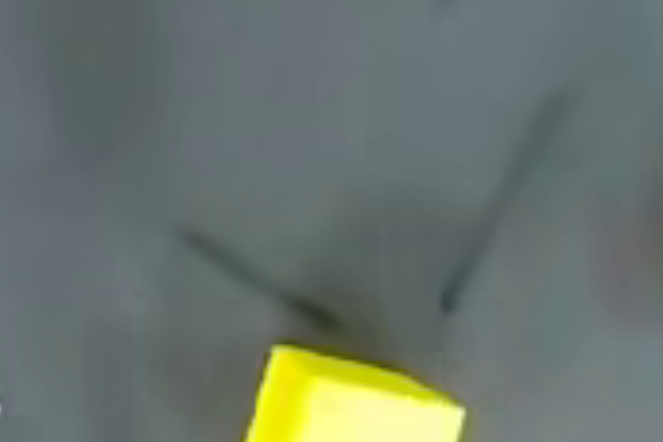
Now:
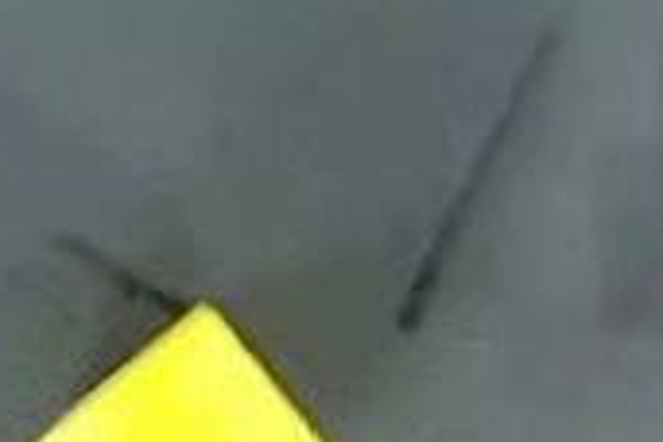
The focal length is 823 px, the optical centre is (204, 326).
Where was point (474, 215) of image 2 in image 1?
[499, 231]
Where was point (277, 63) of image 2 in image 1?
[356, 106]
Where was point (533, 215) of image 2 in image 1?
[542, 232]
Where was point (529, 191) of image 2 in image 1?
[540, 214]
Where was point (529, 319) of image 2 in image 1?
[536, 313]
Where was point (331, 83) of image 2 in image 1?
[397, 124]
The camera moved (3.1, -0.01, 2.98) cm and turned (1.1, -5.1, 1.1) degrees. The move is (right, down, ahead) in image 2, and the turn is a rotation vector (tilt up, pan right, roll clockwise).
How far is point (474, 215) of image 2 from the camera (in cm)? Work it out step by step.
In image 1: (499, 231)
Lens distortion: too large to triangulate
Depth ≈ 12.4 cm
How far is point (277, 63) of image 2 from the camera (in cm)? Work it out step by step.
In image 1: (356, 106)
Lens distortion: too large to triangulate
Depth ≈ 12.1 cm
